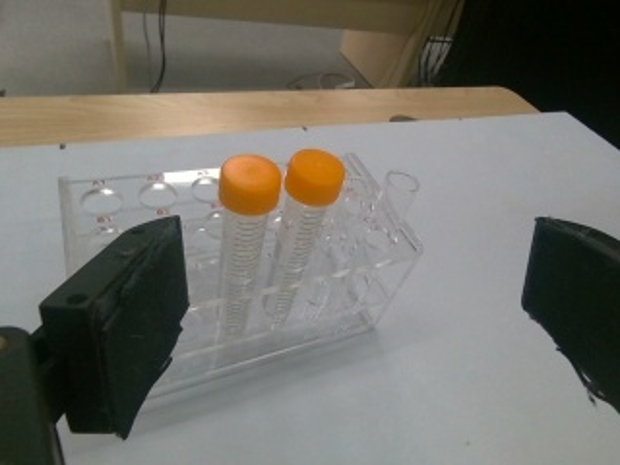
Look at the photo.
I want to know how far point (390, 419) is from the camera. 21.9 cm
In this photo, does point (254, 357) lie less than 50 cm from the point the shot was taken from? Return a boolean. true
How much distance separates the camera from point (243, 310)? 19.4 cm
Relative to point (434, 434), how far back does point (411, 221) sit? 11.7 cm
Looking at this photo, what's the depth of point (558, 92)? 112.7 cm
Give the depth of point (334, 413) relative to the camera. 21.5 cm
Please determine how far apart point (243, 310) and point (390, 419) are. 9.9 cm
